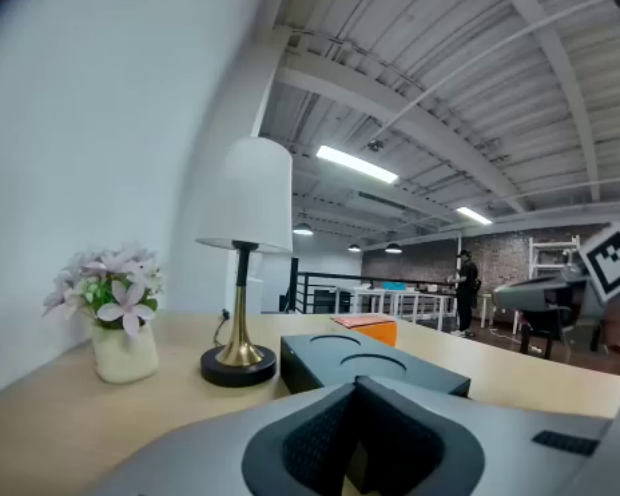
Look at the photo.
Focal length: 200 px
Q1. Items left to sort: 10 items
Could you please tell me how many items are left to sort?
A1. 10 items

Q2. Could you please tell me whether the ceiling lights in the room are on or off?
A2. The ceiling lights are on.

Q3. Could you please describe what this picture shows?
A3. A wooden desk holding a lamp, a pot of flowers and some boxes is seen from behind a gripper, with a person standing in a large open room beyond.

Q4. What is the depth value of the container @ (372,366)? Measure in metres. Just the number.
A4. 0.20

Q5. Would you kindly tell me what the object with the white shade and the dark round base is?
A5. It is a table lamp.

